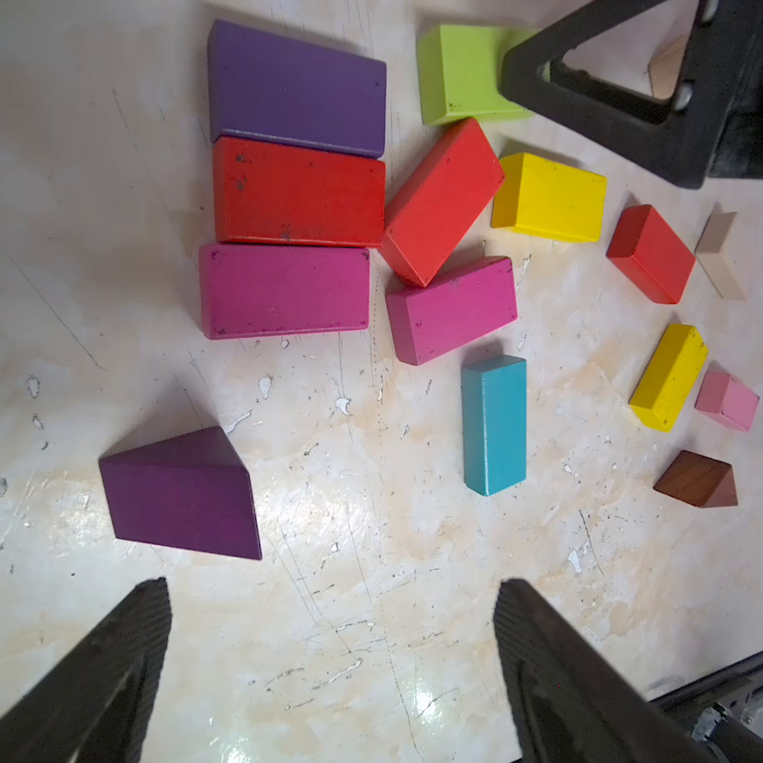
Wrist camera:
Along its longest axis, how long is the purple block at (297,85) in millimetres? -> 62
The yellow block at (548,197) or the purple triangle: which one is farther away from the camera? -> yellow block
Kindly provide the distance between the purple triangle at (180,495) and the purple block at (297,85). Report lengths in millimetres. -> 129
